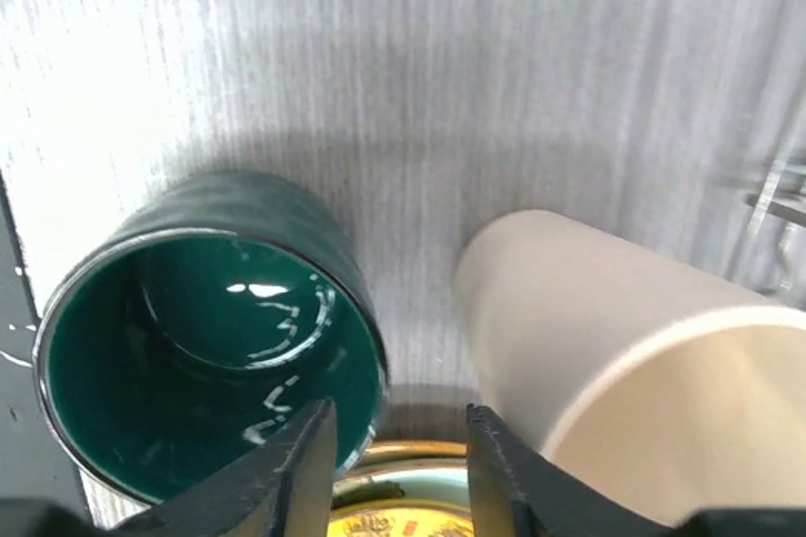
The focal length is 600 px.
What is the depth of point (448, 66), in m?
0.207
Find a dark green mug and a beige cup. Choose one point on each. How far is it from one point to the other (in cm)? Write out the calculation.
Dark green mug: pixel (219, 314), depth ≈ 22.5 cm
Beige cup: pixel (688, 394), depth ≈ 17.9 cm
Difference across the image ≈ 15.7 cm
Depth difference = 22.5 - 17.9 = 4.6 cm
Total distance = √(difference across the image² + depth difference²) = √(15.7² + 4.6²) = 16.4 cm
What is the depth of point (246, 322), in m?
0.228
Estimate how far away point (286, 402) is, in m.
0.219
